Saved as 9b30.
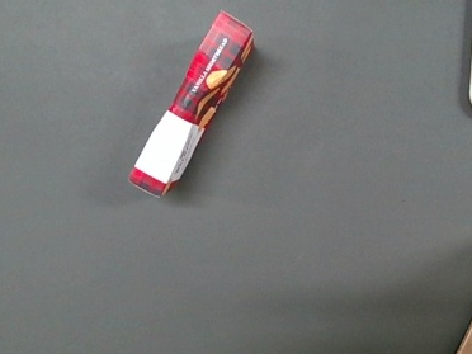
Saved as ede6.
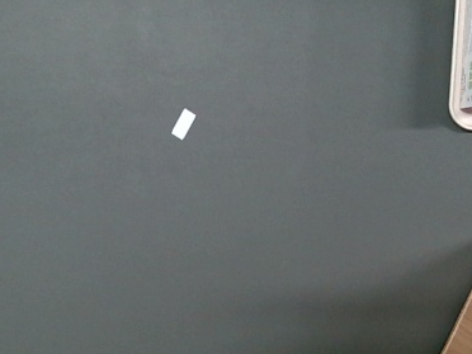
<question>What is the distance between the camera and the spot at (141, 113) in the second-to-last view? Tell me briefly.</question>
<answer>That's 648 mm.</answer>
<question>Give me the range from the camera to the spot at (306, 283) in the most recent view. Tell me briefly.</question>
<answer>Roughly 672 mm from the viewpoint.</answer>
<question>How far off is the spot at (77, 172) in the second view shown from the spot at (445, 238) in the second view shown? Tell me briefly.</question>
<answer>~507 mm</answer>
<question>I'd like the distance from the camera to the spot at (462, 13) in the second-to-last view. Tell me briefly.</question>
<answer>I'd estimate 629 mm.</answer>
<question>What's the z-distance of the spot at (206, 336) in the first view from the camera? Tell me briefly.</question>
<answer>Approximately 672 mm.</answer>
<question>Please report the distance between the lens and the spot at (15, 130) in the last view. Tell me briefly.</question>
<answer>The camera is 662 mm from the spot at (15, 130) in the last view.</answer>
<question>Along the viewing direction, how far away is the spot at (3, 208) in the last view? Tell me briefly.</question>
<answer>Looks like 671 mm.</answer>
